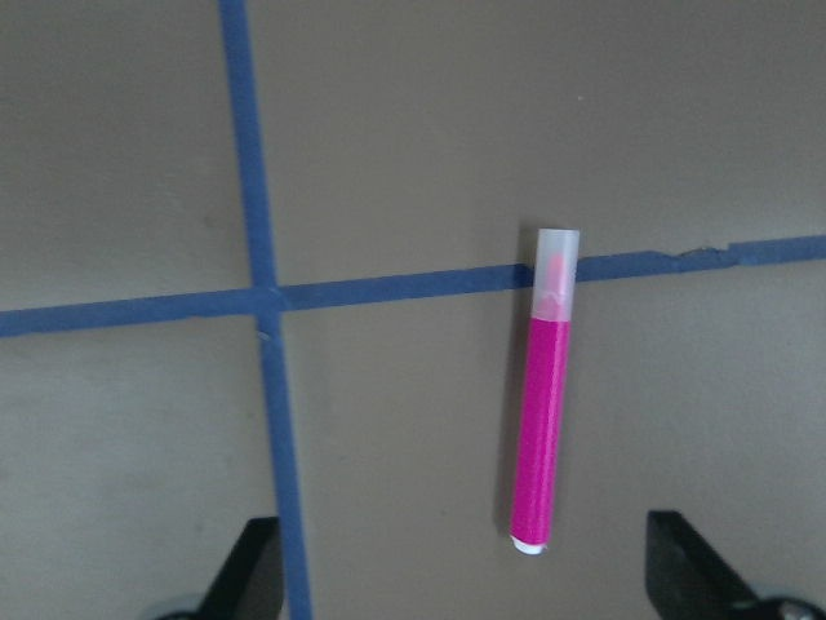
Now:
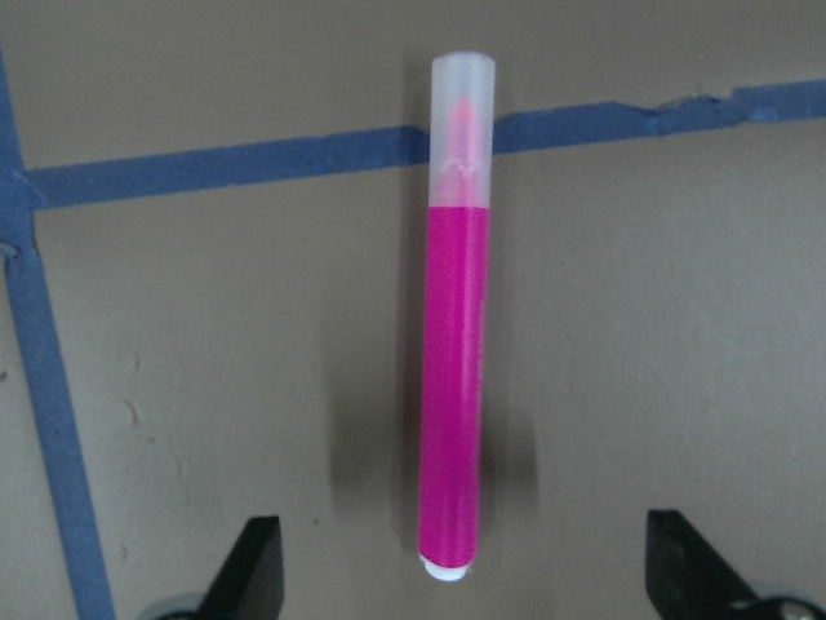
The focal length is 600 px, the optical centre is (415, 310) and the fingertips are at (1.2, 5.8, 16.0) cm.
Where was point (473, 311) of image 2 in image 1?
[557, 386]
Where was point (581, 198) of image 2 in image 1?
[627, 311]
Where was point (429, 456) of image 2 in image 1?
[522, 473]
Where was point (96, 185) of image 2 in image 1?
[321, 297]
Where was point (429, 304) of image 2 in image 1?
[529, 379]
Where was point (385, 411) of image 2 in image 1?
[492, 445]
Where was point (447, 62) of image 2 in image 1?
[549, 232]
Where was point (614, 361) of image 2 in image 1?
[644, 415]
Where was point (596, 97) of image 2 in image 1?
[640, 248]
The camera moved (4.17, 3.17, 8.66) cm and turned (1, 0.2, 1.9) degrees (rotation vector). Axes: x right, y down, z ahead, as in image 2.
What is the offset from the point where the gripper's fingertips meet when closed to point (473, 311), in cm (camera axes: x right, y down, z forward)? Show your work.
Same point in image 1: (557, 386)
Lens distortion: small
Without the rotation = (557, 386) rotated by (-1, -0.2, -1.9) degrees = (558, 392)
Disparity in x = 558 − 473 = 85 px
Pixels from centre = 558 − 415 = 143 px
Depth = (focal length × move right − pixels from centre × move ahead) ÷ disparity = (600 × 4.17 − 143 × 8.66) ÷ 85 = (2502 − 1238.38) ÷ 85 = 1263.62 ÷ 85 = 14.9 cm
Right of the camera = (x − centre x) × depth ÷ focal length = (473 − 415) × 14.9 ÷ 600 = 1.4 cm
Down from the camera = (y − centre y) × depth ÷ focal length = (311 − 310) × 14.9 ÷ 600 = 0.0 cm
From the fingertips = (right, down, depth) − fingertips = (1.4, 0.0, 14.9) − (1.2, 5.8, 16.0) = (0.2, -5.8, -1.1) cm
Between the fingers? no
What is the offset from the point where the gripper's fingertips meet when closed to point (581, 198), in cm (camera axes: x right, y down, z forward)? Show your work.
Same point in image 1: (627, 311)
Lens distortion: small
Without the rotation = (627, 311) rotated by (-1, -0.2, -1.9) degrees = (625, 314)
Disparity in y = 314 − 198 = 116 px
Pixels from centre = 314 − 310 = 4 px
Depth = (focal length × move down − pixels from centre × move ahead) ÷ disparity = (600 × 3.17 − 4 × 8.66) ÷ 116 = (1902 − 34.64) ÷ 116 = 1867.36 ÷ 116 = 16.1 cm
Right of the camera = (x − centre x) × depth ÷ focal length = (581 − 415) × 16.1 ÷ 600 = 4.5 cm
Down from the camera = (y − centre y) × depth ÷ focal length = (198 − 310) × 16.1 ÷ 600 = -3.0 cm
From the fingertips = (right, down, depth) − fingertips = (4.5, -3.0, 16.1) − (1.2, 5.8, 16.0) = (3.3, -8.8, 0.1) cm
Between the fingers? no
